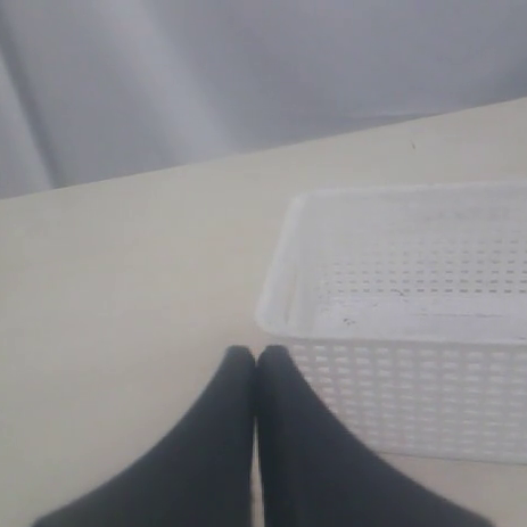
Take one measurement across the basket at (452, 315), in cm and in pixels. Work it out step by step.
Actual size ≈ 17.0 cm
Edge pixels: (441, 184), (441, 456)
Size in pixels = 456 - 184 = 272 px
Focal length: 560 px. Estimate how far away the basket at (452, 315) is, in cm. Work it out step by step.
Distance = focal length * actual size / size in pixels = 560 * 17.0 / 272 = 35.0 cm
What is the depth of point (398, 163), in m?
0.62
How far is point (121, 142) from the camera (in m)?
0.91
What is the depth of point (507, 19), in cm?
89.9
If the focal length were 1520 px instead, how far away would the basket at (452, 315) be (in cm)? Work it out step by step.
Distance = focal length * actual size / size in pixels = 1520 * 17.0 / 272 = 95.0 cm
